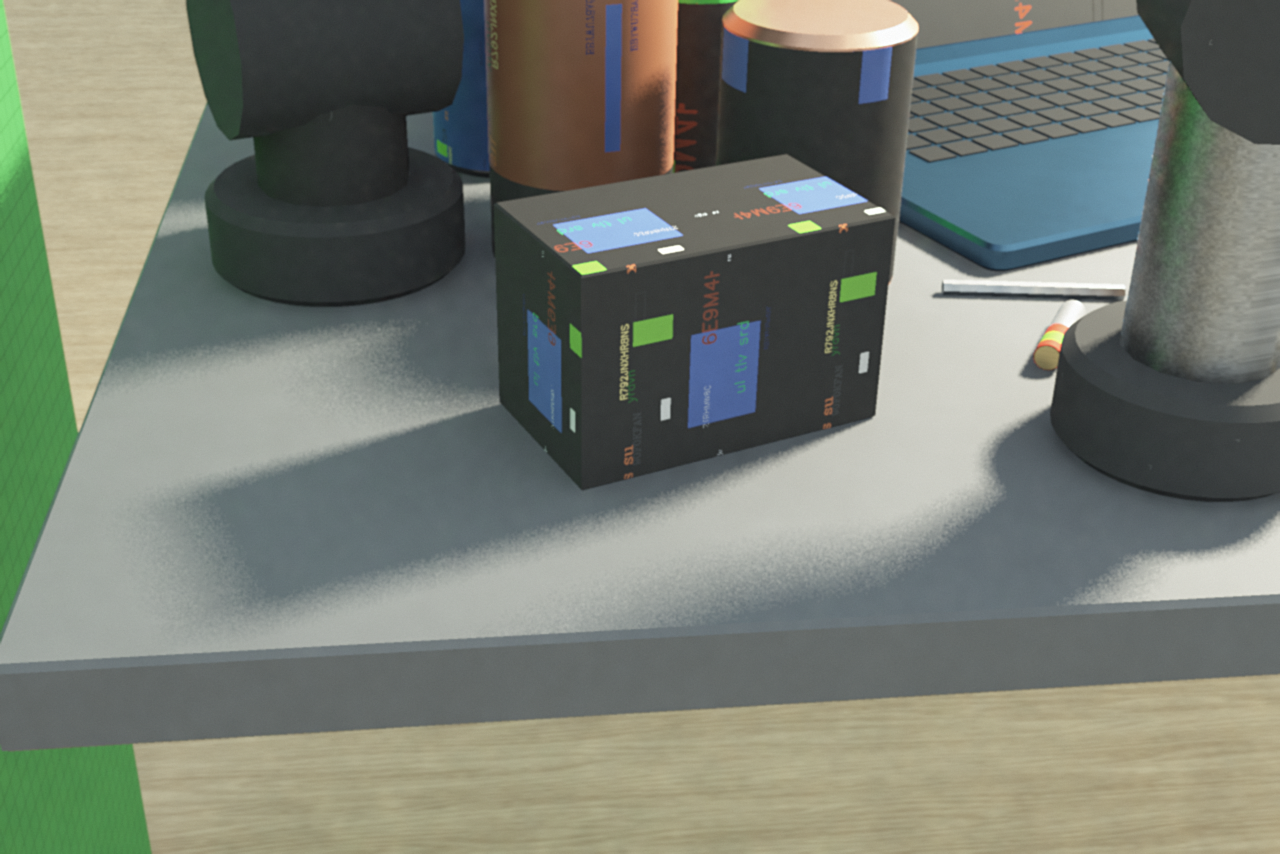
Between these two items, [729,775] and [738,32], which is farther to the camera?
[729,775]

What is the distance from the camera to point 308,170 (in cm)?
62.2

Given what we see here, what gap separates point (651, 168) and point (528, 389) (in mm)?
148

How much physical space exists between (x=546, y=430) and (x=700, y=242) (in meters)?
0.082

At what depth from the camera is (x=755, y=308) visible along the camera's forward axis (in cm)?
51.2

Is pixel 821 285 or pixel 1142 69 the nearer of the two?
pixel 821 285

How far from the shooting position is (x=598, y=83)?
61.3cm

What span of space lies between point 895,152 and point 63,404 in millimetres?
778

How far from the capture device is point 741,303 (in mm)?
508

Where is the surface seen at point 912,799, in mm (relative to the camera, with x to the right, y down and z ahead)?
(270, 369, 1593)

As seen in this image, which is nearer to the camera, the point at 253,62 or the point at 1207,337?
the point at 1207,337

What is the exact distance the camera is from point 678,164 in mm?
710

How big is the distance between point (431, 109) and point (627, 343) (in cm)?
19.5

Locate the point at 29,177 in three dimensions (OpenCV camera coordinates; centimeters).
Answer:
(-42.3, -17.3, 111.5)

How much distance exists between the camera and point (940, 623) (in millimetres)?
457

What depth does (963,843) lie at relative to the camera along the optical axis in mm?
1540

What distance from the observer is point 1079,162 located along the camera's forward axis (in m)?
0.757
